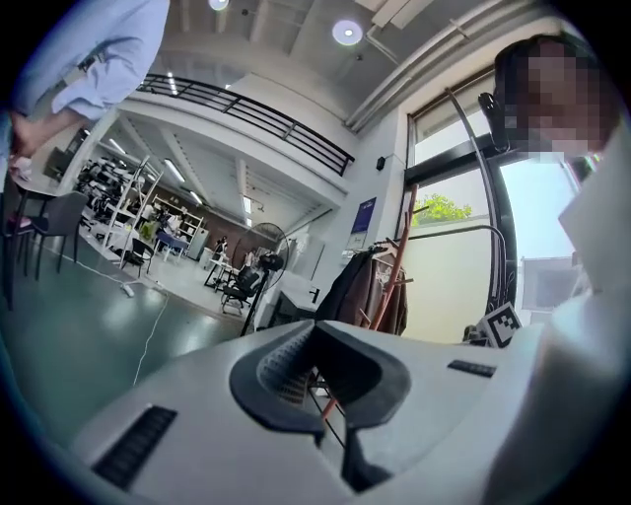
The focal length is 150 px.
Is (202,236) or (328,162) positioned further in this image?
(202,236)

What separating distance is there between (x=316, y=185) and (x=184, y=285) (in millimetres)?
3521

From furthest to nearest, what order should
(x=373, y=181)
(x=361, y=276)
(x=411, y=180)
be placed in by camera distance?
1. (x=373, y=181)
2. (x=411, y=180)
3. (x=361, y=276)

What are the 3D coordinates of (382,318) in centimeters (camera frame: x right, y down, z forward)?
(50.9, 50.5, 98.8)

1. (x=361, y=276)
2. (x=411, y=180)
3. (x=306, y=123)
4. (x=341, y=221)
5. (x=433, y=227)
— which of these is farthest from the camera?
(x=306, y=123)

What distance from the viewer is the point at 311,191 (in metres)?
2.383

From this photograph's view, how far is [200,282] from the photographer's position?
138.61 inches

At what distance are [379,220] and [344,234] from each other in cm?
59.0

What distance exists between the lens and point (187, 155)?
2727mm

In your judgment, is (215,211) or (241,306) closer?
(241,306)

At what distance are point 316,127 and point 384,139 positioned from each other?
1535 millimetres

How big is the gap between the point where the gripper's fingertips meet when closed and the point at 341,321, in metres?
0.837

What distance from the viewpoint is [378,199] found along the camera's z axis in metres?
1.580

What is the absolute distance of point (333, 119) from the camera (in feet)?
9.587

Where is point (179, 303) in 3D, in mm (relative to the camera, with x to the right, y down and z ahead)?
(-1880, 759, 1627)

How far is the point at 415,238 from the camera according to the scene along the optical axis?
923 millimetres

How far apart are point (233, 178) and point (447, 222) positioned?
4234mm

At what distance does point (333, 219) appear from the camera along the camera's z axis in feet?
8.293

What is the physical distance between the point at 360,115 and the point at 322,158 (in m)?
1.582

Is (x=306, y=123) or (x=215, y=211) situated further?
(x=215, y=211)

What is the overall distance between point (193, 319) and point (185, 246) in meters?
4.007

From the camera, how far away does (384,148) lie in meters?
1.898

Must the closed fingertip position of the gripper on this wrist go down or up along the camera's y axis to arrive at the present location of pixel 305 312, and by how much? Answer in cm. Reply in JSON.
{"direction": "down", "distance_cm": 53.0}

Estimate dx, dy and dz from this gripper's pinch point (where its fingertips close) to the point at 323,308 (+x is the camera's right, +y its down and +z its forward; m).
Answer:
(0.069, 0.364, 0.909)

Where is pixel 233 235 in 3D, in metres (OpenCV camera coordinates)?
(-3.088, -0.563, 5.365)

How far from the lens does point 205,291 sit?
3120 mm

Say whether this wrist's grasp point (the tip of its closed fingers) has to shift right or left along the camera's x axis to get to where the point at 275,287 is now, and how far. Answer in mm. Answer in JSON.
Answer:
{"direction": "left", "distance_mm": 522}
